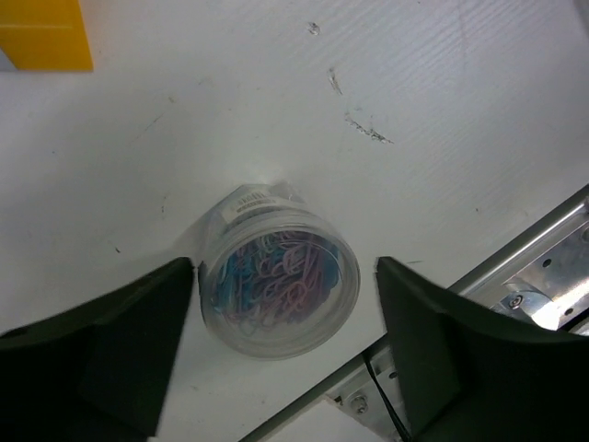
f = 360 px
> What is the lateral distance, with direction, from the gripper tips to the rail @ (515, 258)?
Right 143 millimeters
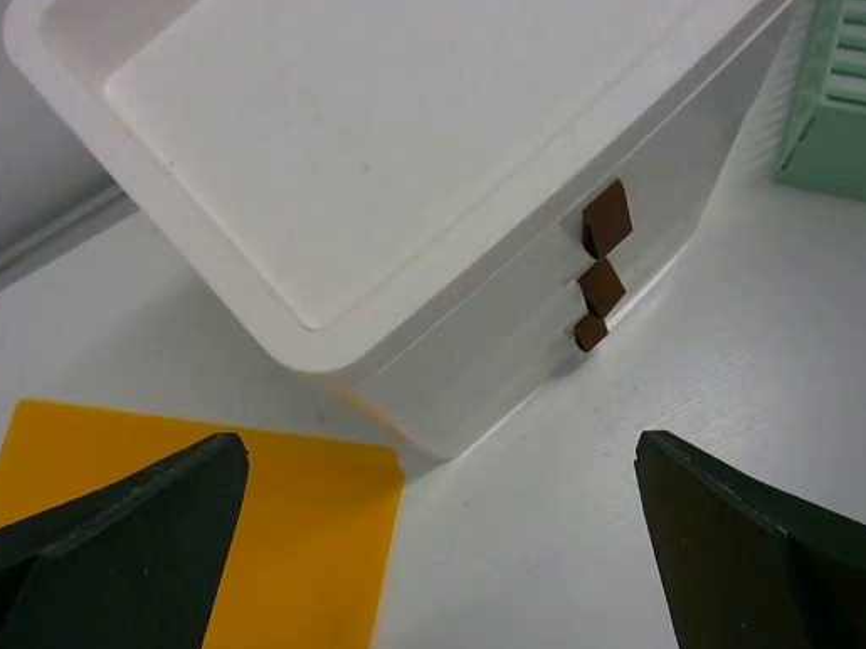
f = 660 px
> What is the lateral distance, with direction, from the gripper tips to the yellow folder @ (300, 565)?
Left 105 millimeters
